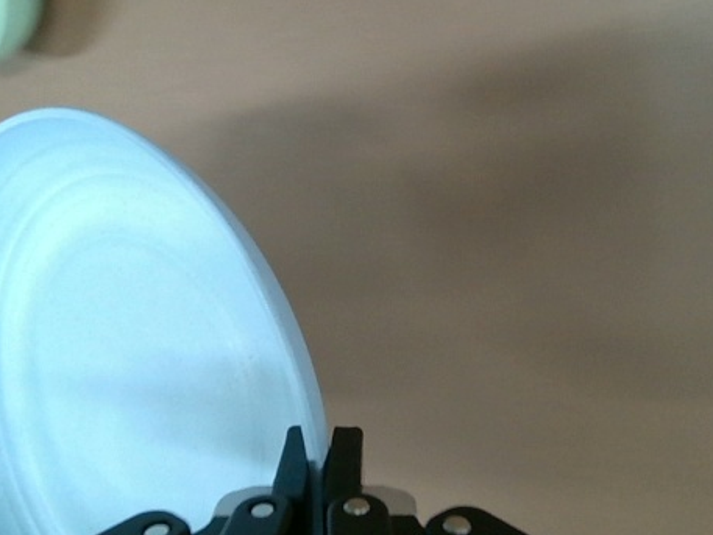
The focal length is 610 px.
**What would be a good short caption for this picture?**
Black gripper holding a pale blue plate

**How much distance separates the camera from point <253, 367>? Reply in plain English.**
The range from the camera to point <253, 367> is 17.5 centimeters.

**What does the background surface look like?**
A plain, smooth beige-brown surface

**Is point <534, 493> or the blue plate at <97, 347> the nearer one? Reply in plain English.**
From the camera's viewpoint, the closer of point <534, 493> and the blue plate at <97, 347> is the blue plate at <97, 347>.

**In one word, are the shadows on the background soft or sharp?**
Soft

